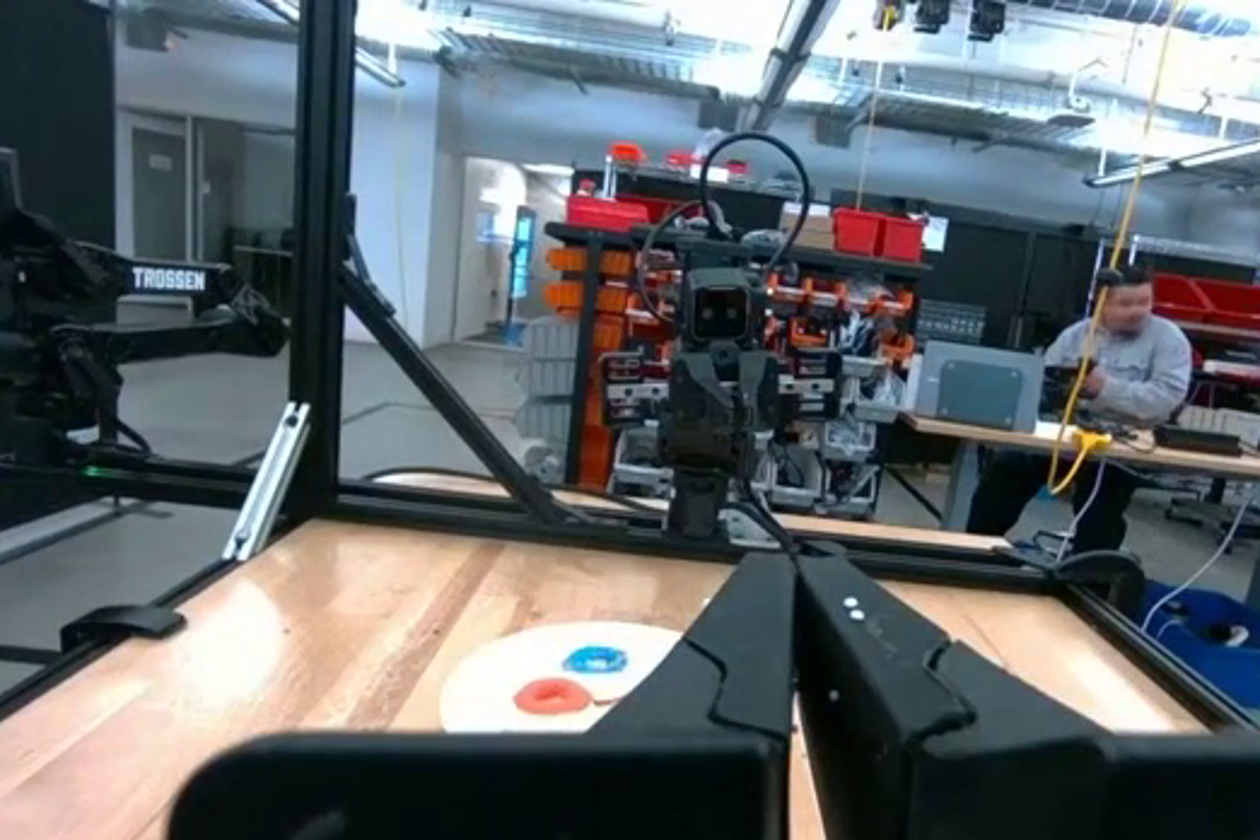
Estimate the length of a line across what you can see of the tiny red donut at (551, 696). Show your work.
Actual span ≈ 4.2 cm
Edges: (515, 696), (590, 696)
Span in the image = 590 - 515 = 75 px
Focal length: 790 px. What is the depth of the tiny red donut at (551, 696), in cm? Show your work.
Distance from the camera = focal length × actual span / span in the image = 790 × 4.2 / 75 = 44.2 cm
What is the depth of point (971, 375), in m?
2.109
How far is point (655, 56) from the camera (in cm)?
442.7
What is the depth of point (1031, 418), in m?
2.118
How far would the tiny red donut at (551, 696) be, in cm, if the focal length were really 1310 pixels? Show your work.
Distance from the camera = focal length × actual span / span in the image = 1310 × 4.2 / 75 = 73.4 cm
